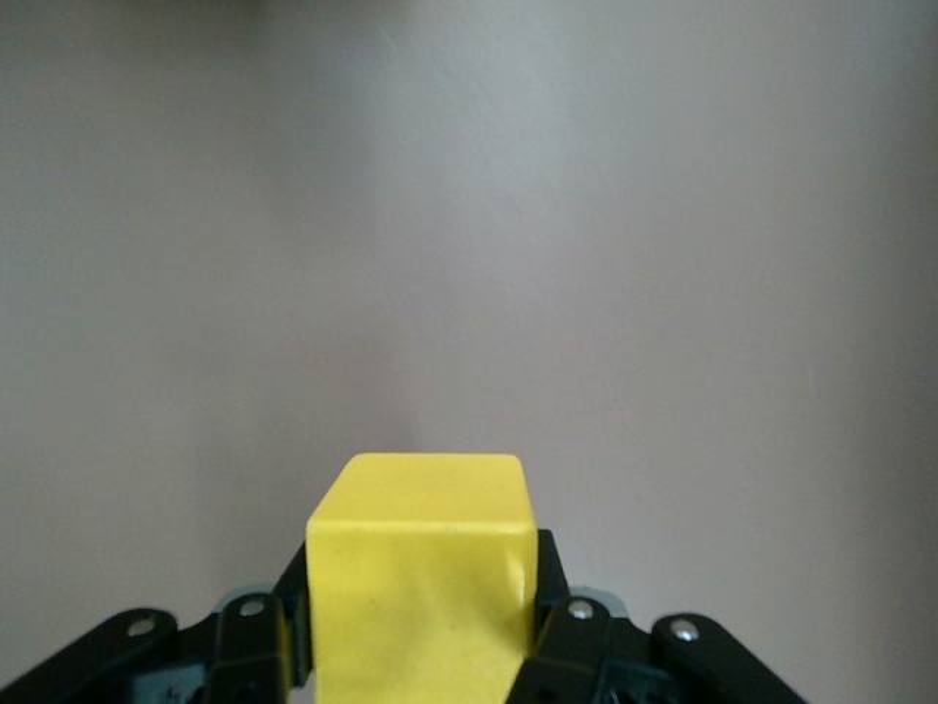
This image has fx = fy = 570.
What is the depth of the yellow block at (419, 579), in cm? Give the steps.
Real span ≈ 4.9 cm
Endpoints: (309, 579), (535, 579)
Span in pixels = 535 - 309 = 226 px
Distance = focal length × real span / span in pixels = 570 × 4.9 / 226 = 12.4 cm
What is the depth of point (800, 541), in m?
0.388
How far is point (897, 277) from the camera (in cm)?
37.1
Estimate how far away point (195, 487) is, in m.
0.351
